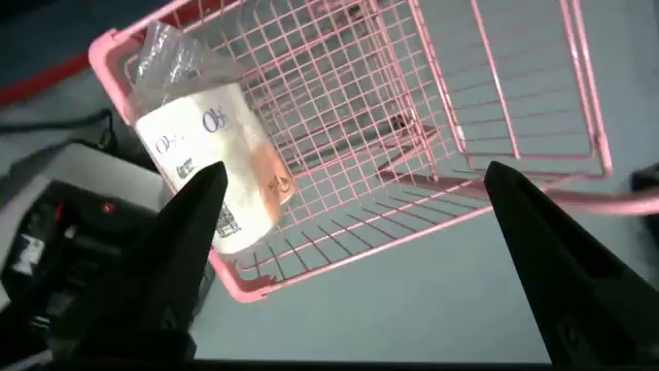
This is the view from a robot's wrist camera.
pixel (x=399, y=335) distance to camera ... 122.1 centimetres.
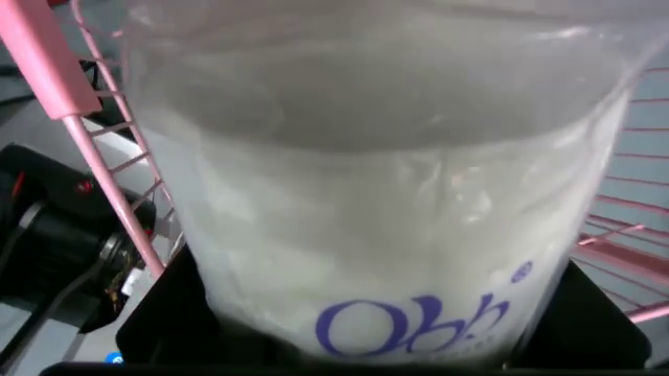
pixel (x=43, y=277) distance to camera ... 67.2 centimetres.
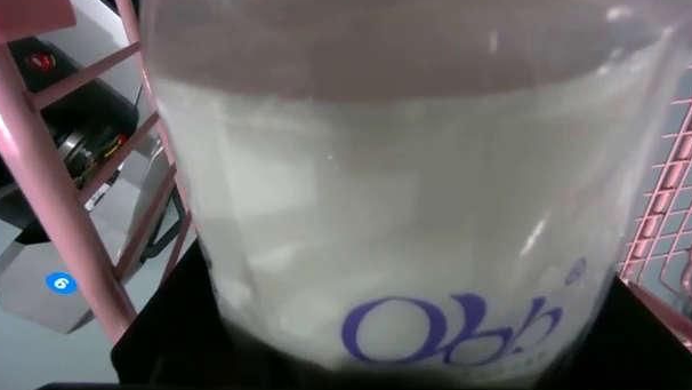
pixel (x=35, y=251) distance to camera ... 60.9 centimetres.
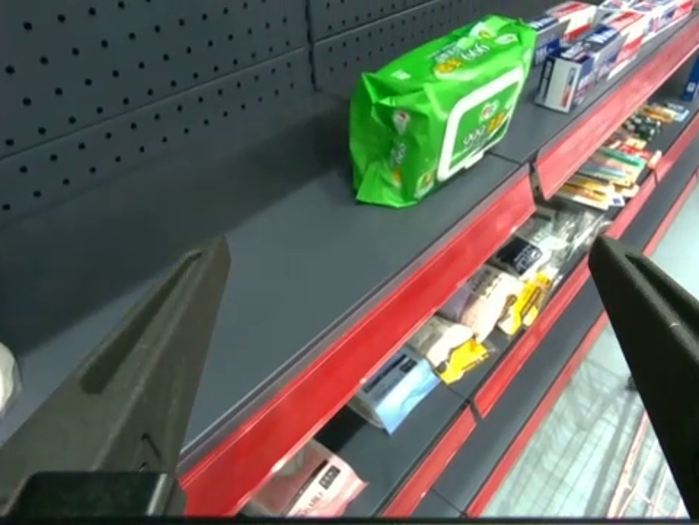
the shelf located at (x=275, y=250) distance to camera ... 37.7 centimetres.
